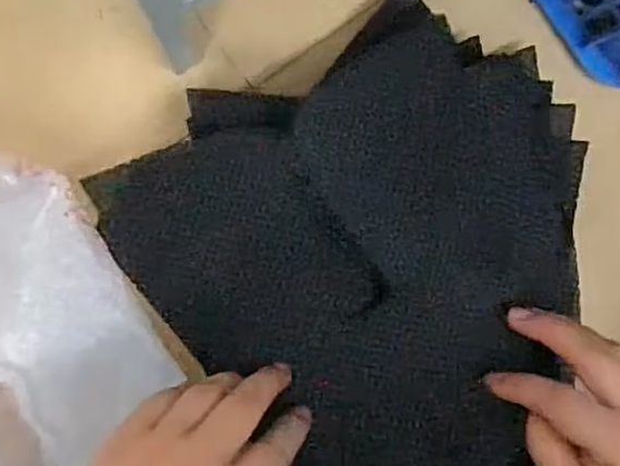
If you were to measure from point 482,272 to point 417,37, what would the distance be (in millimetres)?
160

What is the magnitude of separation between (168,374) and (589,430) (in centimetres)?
21.3

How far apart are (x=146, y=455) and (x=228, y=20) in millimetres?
285

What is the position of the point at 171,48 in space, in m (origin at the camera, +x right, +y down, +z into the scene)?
(-0.092, -0.122, 0.450)

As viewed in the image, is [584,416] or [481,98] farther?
[481,98]

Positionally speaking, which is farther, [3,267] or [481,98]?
[481,98]

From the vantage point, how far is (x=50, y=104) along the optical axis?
480 millimetres

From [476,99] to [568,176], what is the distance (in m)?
0.078

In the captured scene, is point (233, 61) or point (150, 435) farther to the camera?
point (233, 61)

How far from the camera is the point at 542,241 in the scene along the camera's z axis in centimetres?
45.2

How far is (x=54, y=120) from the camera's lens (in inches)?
18.28

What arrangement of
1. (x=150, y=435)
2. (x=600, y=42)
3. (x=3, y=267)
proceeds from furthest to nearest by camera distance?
(x=600, y=42), (x=3, y=267), (x=150, y=435)

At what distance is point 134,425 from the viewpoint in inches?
12.81

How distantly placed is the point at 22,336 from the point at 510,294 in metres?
0.301

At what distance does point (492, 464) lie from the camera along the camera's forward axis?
423 millimetres

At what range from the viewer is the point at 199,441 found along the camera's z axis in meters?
0.313

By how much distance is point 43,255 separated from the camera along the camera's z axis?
40.0 cm

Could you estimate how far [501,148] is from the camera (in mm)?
454

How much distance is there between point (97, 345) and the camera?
39.5 centimetres

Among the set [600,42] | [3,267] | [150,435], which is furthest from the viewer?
[600,42]

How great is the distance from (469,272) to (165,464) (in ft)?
0.782

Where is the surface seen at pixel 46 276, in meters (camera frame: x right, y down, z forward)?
(-0.151, 0.024, 0.400)

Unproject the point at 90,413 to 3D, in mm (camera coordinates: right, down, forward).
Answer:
(-126, 103, 406)
